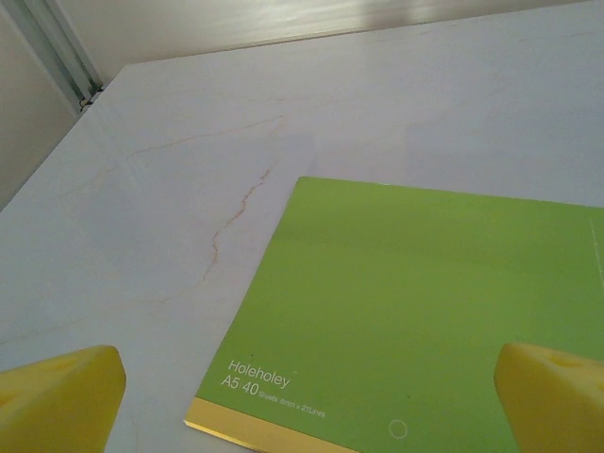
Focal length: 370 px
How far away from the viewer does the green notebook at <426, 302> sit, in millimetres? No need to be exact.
Roughly 177 mm from the viewpoint.
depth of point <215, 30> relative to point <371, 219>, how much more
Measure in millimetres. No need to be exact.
203 mm.
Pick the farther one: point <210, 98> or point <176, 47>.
The farther one is point <176, 47>.
